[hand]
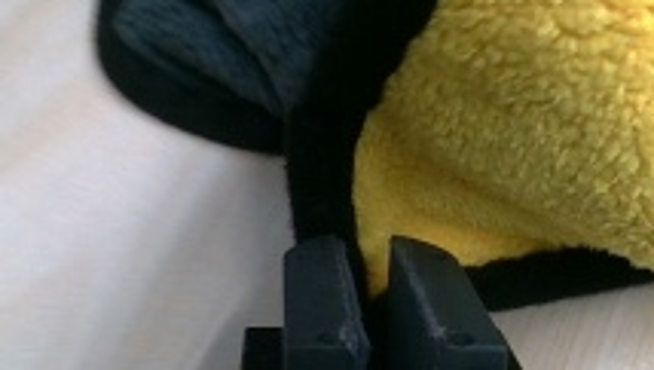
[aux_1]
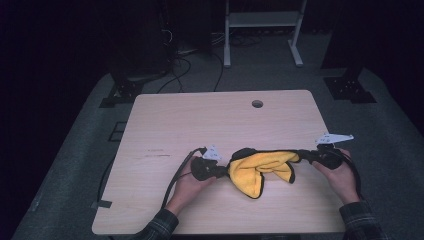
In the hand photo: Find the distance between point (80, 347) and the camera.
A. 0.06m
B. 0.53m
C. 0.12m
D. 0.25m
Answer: C. 0.12m
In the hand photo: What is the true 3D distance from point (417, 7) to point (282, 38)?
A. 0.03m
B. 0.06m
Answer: A. 0.03m
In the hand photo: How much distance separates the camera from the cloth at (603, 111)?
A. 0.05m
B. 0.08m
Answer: B. 0.08m
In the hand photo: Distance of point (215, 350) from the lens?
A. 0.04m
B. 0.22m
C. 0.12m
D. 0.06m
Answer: C. 0.12m
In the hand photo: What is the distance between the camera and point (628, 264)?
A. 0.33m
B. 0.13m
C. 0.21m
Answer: B. 0.13m
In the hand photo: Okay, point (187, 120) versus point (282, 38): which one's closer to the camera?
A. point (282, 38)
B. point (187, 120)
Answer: A. point (282, 38)
